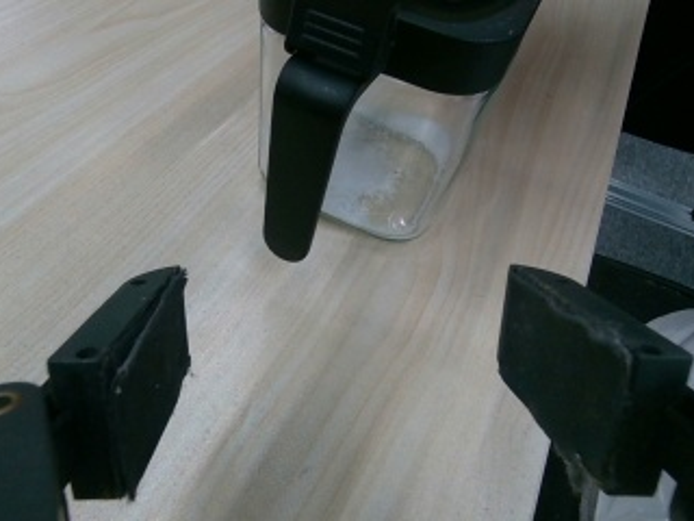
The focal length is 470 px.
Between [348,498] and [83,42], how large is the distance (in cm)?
24.4

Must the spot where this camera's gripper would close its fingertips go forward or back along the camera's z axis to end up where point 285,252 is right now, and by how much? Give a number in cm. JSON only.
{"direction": "forward", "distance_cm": 2.7}

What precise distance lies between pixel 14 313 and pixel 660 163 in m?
1.303

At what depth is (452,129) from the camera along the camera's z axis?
0.466 feet

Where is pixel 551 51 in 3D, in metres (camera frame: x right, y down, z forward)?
(0.121, -0.124, 0.289)

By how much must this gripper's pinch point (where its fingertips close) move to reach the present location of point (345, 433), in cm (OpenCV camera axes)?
(-0.1, 4.3, 2.3)

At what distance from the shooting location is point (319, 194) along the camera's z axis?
0.410ft

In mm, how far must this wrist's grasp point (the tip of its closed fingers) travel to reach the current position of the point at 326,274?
55

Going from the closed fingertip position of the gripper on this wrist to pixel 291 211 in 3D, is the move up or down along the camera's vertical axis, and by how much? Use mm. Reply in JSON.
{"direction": "up", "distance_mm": 21}

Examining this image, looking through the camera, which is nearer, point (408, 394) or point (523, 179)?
point (408, 394)

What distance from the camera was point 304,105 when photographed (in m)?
0.110

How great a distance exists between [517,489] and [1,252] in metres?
0.180

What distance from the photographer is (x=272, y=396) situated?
140 millimetres

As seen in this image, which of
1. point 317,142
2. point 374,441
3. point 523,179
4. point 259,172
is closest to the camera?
point 317,142

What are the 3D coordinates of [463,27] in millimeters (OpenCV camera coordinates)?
(28, -56, 115)

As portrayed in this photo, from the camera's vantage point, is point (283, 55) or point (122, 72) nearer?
point (283, 55)

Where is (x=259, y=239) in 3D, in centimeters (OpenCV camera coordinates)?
(-3.3, -0.8, 17.3)

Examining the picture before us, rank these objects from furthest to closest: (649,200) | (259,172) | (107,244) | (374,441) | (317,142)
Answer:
(649,200), (259,172), (107,244), (374,441), (317,142)

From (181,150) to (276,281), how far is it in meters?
0.076

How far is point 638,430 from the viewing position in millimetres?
70

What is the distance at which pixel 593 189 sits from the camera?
218 mm

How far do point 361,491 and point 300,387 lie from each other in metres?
0.033

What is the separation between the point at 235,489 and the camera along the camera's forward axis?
0.123 metres

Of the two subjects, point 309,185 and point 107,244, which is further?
point 107,244

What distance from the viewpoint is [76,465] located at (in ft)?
0.207

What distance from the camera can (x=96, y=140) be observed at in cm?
19.0

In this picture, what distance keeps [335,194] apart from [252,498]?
3.89 inches
